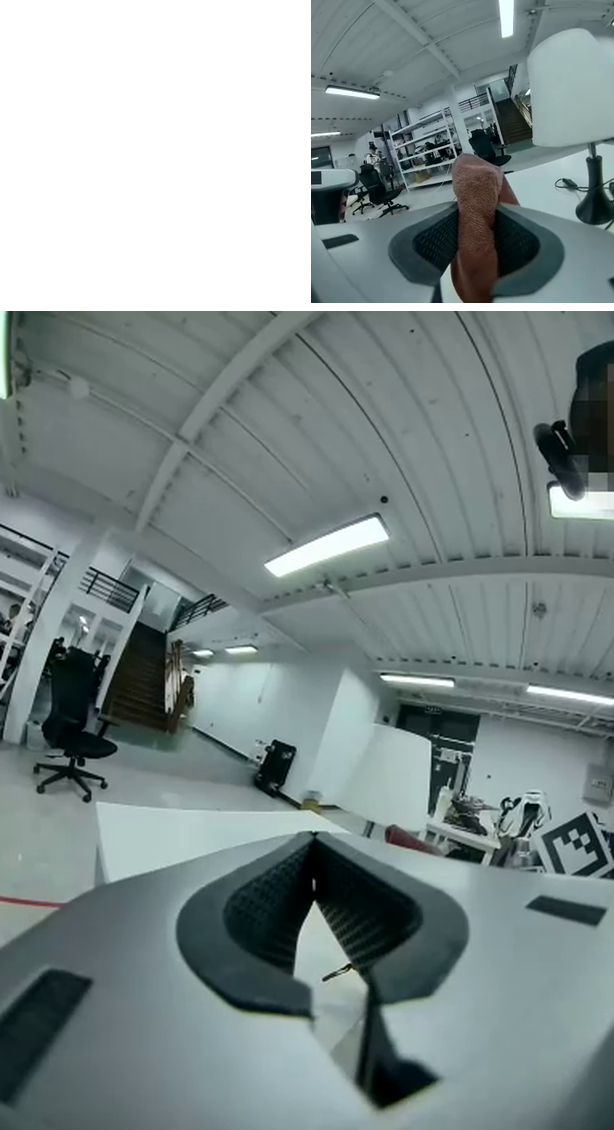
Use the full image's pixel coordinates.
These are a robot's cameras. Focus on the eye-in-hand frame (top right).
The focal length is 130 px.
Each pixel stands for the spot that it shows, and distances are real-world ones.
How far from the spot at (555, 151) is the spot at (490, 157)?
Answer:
182 cm.
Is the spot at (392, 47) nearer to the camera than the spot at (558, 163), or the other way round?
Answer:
The spot at (558, 163).
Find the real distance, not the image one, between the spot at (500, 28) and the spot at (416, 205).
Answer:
407 cm.
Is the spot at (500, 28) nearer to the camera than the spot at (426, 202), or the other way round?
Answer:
The spot at (500, 28).
